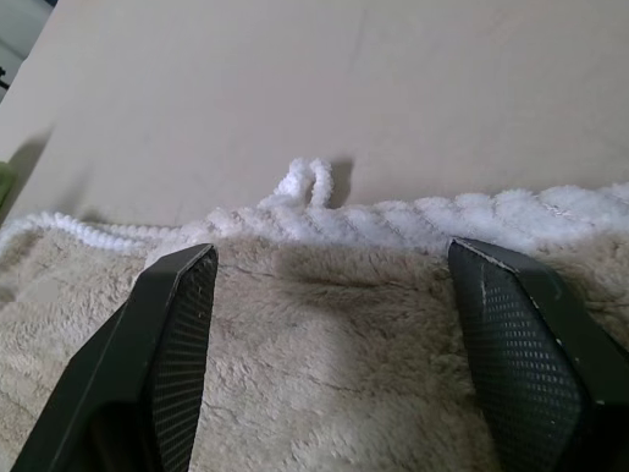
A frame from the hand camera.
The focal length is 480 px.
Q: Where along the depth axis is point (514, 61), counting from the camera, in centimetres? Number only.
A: 12.7
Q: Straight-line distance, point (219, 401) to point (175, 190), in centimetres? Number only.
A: 11.3
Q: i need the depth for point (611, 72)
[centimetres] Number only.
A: 11.0
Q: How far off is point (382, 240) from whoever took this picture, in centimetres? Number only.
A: 12.0
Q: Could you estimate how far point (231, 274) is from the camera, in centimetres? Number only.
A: 13.9
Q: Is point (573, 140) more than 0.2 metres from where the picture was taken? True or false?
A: False
